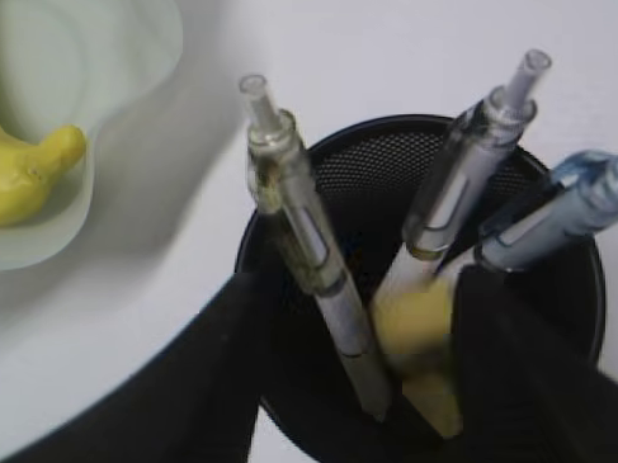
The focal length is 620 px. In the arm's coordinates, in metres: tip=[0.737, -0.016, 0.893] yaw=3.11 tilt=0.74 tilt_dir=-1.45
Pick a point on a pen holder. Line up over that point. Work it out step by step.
Pen holder: at (371, 166)
Where the gripper would land: (379, 336)
Error right in the picture ≈ 0.000 m
Error up in the picture ≈ 0.043 m
Picture right, in the arm's axes = (cos(yaw), sin(yaw)) = (cos(3.11), sin(3.11)) = (-1.000, 0.032)
Picture up, in the arm's axes = (-sin(yaw), cos(yaw)) = (-0.032, -1.000)
Move = error right × picture right + error up × picture up = 0.000 × (-1.000, 0.032) + 0.043 × (-0.032, -1.000) = (-0.001, -0.043) m
Goal = tip + move = (0.737, -0.016) + (-0.001, -0.043) = (0.736, -0.059) m
Length of the move = √((-0.001)² + (-0.043)²) = 0.043 m
Lined up before the move (within 0.02 m)? 0.043 ≥ 0.02, so no
